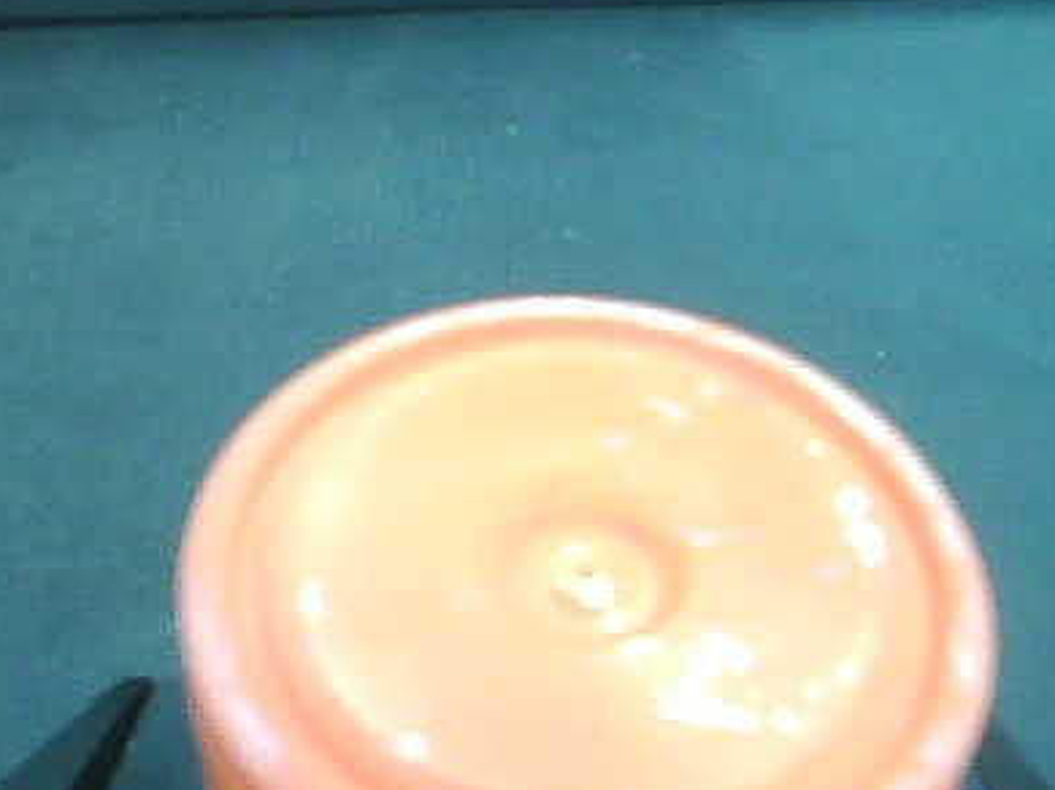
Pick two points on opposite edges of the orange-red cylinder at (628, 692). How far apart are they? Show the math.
Real size ≈ 5.1 cm
Endpoints: (190, 692), (994, 692)
Size in pixels = 994 - 190 = 804 px
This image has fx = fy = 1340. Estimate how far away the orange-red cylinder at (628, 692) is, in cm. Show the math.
Distance from the camera = focal length * real size / size in pixels = 1340 * 5.1 / 804 = 8.5 cm
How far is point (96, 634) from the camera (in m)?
0.49
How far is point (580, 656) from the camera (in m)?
0.08
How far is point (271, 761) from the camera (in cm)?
7.7
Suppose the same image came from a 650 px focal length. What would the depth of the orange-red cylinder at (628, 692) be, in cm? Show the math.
Distance from the camera = focal length * real size / size in pixels = 650 * 5.1 / 804 = 4.1 cm
